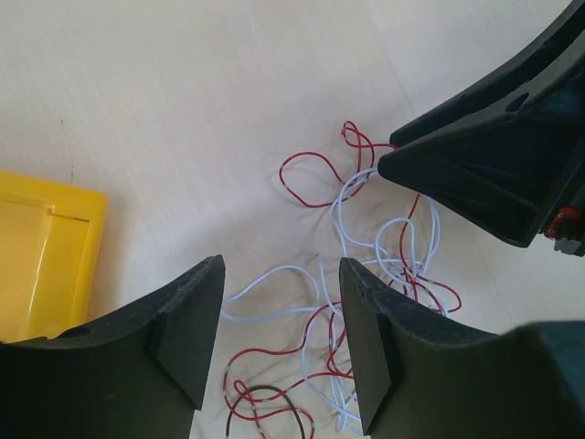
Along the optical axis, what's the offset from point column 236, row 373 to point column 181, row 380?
-0.118 m.

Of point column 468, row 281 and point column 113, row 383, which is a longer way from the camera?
Point column 468, row 281.

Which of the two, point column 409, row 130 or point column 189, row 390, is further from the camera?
Point column 409, row 130.

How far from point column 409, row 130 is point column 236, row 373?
0.172 m.

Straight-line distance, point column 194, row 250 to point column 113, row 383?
0.157 m.

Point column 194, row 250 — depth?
0.216 m.

